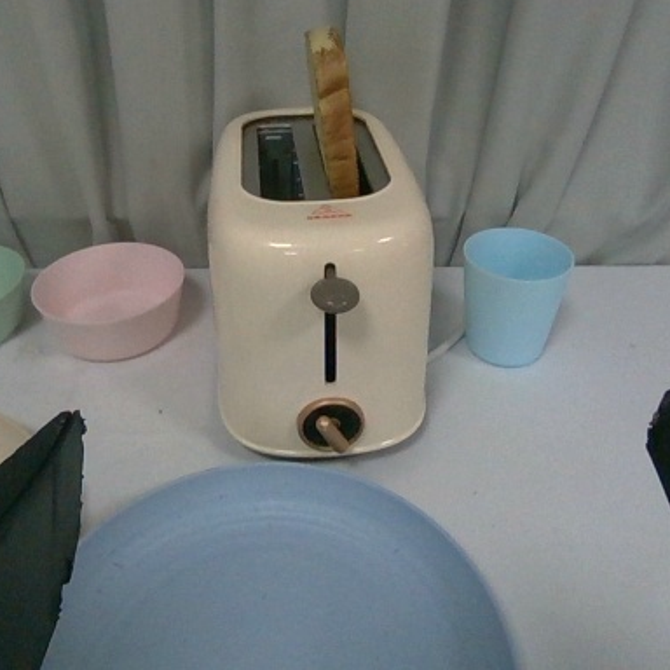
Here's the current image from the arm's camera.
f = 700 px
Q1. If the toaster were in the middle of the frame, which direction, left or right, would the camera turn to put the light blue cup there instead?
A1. right

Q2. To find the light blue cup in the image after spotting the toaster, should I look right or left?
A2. right

